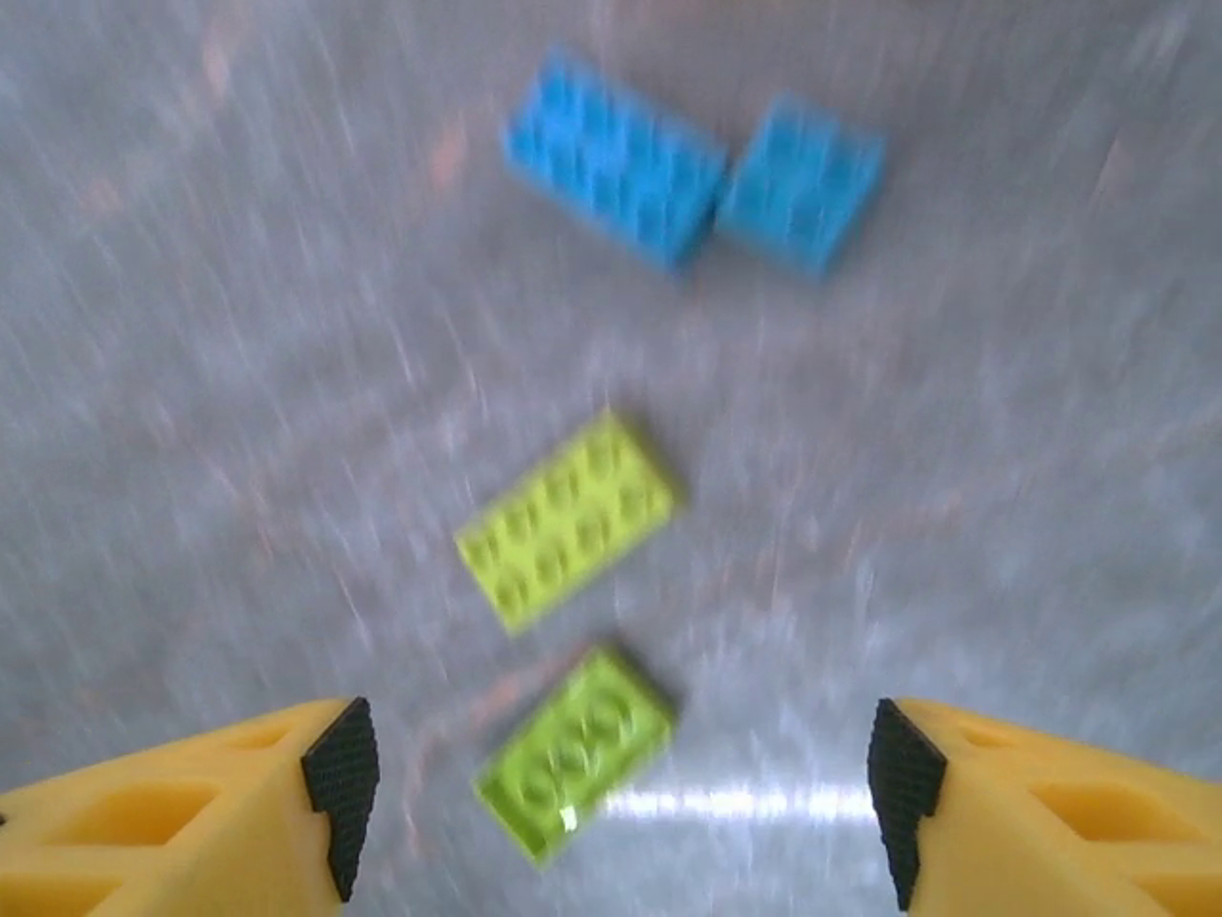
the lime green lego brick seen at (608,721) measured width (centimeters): 3.1
